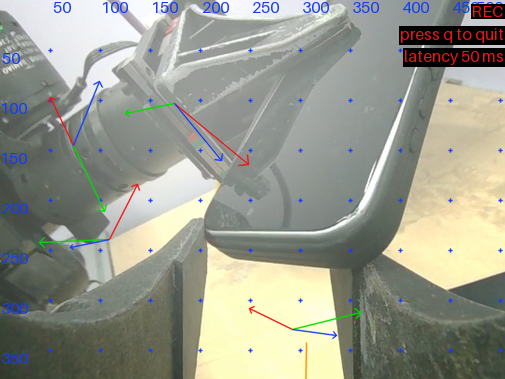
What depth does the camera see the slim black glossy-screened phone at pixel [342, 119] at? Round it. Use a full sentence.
The estimated depth of the slim black glossy-screened phone at pixel [342, 119] from the camera is 12 cm.
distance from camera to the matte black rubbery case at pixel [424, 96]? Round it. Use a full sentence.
The depth at the matte black rubbery case at pixel [424, 96] is 11 cm.
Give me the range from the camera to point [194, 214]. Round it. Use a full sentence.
Along the camera's viewing axis, point [194, 214] is 65 cm out.
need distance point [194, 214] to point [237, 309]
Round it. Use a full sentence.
In the real scene, point [194, 214] and point [237, 309] are separated by 24 cm, point to point.
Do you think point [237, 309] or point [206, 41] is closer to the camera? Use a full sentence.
Of point [237, 309] and point [206, 41], nearest the camera position is point [206, 41].
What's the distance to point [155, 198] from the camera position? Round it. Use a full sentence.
From the viewpoint of this photo, point [155, 198] is 69 cm away.
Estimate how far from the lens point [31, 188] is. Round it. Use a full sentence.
In this image, the depth of point [31, 188] is roughly 24 cm.
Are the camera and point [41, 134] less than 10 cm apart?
no
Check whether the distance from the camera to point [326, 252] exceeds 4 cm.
yes
